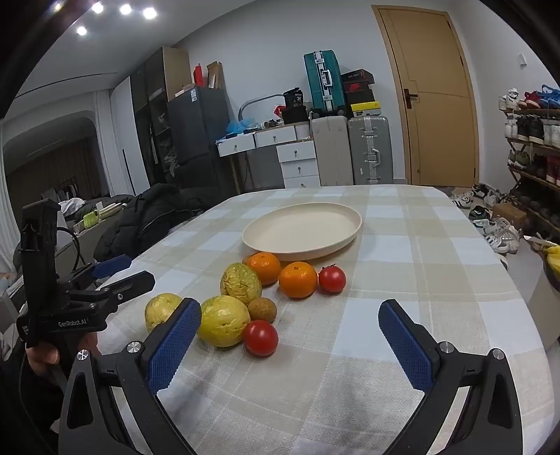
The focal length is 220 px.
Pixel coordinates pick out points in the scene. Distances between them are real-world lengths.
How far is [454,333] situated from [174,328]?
0.748ft

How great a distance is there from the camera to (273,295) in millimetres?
260

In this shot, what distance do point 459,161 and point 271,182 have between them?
7.779 feet

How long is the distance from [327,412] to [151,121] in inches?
136.80

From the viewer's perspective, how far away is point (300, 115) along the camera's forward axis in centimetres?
178.2

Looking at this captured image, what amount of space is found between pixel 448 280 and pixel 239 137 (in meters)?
2.196

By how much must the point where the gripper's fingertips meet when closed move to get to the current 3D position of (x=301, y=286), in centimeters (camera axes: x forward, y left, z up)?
(10.5, -1.2, -1.3)

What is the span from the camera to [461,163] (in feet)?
6.012

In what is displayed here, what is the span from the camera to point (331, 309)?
22.2cm

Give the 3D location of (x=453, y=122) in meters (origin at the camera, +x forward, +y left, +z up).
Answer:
(1.650, -1.893, 1.385)

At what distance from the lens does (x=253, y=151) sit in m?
2.391

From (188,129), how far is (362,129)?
6.114ft

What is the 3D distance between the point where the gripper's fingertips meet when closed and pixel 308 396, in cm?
8.7

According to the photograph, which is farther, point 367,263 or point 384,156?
point 384,156

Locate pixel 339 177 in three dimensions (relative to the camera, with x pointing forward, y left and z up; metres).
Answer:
(1.899, -0.458, 0.600)

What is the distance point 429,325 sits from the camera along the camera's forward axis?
169 mm

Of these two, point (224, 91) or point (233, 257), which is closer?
point (233, 257)

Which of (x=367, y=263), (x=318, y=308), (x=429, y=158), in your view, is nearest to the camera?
(x=318, y=308)

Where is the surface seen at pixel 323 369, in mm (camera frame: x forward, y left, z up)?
(160, -29, -108)

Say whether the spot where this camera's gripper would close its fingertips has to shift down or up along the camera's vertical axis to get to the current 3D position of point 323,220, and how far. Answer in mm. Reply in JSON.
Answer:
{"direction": "up", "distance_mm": 79}

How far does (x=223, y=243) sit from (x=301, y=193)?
0.333 meters

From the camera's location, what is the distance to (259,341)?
0.170 m

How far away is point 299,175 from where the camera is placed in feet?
6.573

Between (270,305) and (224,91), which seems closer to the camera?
(270,305)

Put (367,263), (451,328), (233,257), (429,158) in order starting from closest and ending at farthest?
(451,328)
(367,263)
(233,257)
(429,158)

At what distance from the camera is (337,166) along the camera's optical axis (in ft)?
6.067

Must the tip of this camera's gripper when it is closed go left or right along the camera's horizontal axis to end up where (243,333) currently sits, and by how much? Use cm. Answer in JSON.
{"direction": "left", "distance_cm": 4.4}
